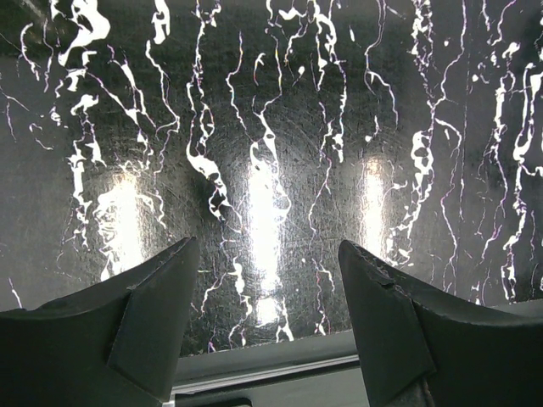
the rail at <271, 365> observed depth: 0.330 metres
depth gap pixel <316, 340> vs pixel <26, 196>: 0.078 metres
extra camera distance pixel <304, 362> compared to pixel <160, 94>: 0.067 metres
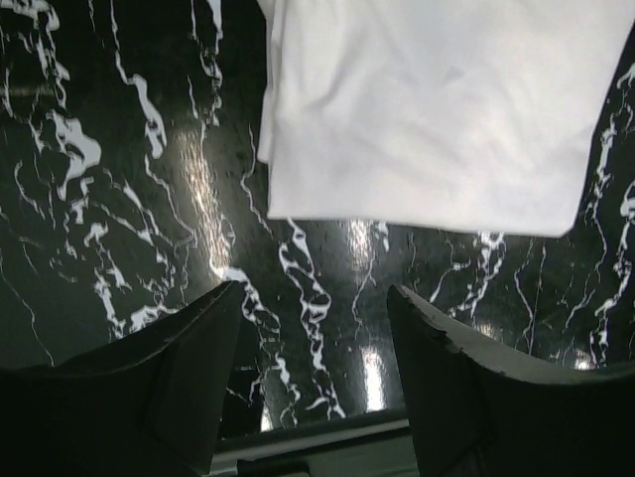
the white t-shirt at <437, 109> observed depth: 0.251 metres
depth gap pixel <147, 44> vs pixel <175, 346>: 0.159 metres
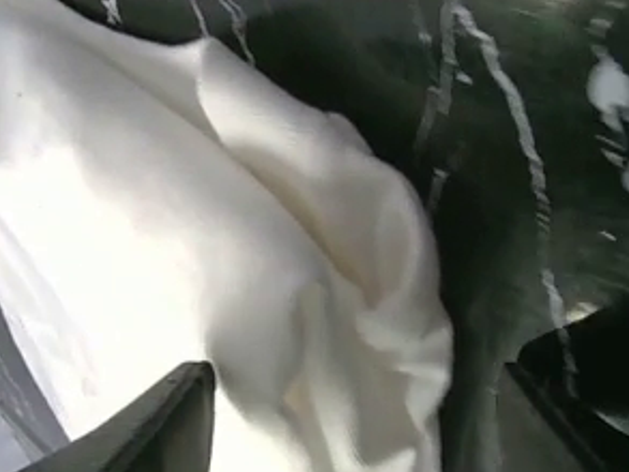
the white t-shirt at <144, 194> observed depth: 0.158 metres
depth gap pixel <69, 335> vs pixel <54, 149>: 0.055 metres
